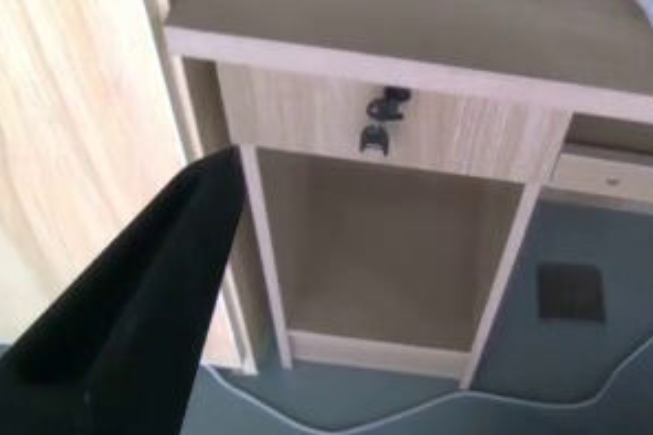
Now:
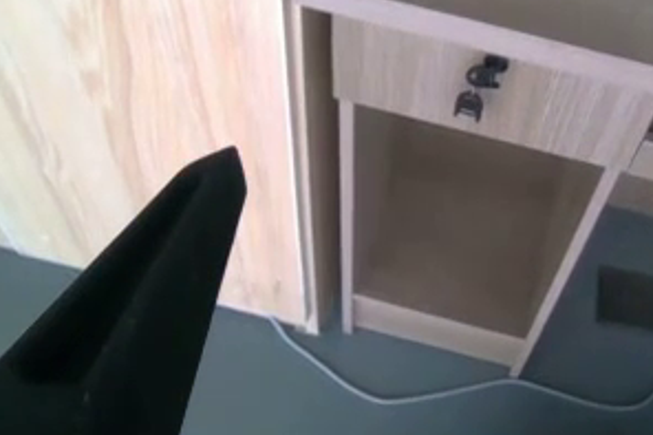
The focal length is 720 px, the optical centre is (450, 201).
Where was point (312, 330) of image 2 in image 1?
[250, 370]
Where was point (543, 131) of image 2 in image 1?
[457, 155]
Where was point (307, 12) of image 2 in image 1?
[188, 61]
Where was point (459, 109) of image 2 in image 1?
[365, 144]
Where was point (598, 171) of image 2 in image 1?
[519, 187]
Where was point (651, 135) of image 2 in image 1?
[567, 147]
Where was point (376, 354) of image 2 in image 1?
[320, 386]
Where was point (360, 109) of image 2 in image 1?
[263, 152]
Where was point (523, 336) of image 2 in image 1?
[468, 349]
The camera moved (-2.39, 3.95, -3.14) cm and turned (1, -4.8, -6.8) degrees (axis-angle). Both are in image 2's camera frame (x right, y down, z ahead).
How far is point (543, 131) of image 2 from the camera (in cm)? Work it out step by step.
In image 1: (457, 155)
Lens distortion: small
Without the rotation = (457, 155) rotated by (-1, 4.8, 6.8) degrees = (522, 172)
Shift in y = 172 - 131 = 41 px
Pixels from centre = 172 - 201 = -29 px
Depth = (focal length * move down - pixels from centre * move ahead) / shift = (720 * 3.95 - (-29) * (-3.14)) / 41 = (2844 - 91.06) / 41 = 2752.94 / 41 = 67.1 cm
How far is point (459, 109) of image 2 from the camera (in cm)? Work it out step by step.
In image 1: (365, 144)
Lens distortion: small
Without the rotation = (365, 144) rotated by (-1, 4.8, 6.8) degrees = (432, 151)
Shift in y = 151 - 109 = 42 px
Pixels from centre = 151 - 201 = -50 px
Depth = (focal length * move down - pixels from centre * move ahead) / shift = (720 * 3.95 - (-50) * (-3.14)) / 42 = (2844 - 157) / 42 = 2687 / 42 = 64.0 cm
